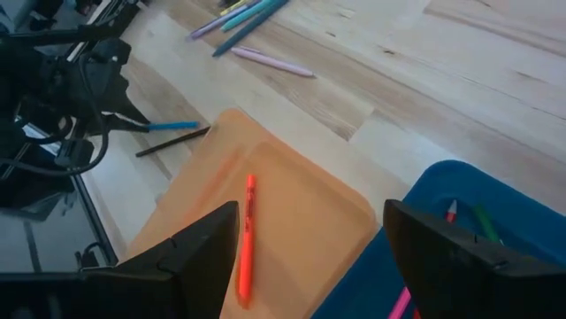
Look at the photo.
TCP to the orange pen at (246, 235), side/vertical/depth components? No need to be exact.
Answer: 5 cm to the left, 13 cm down, 16 cm forward
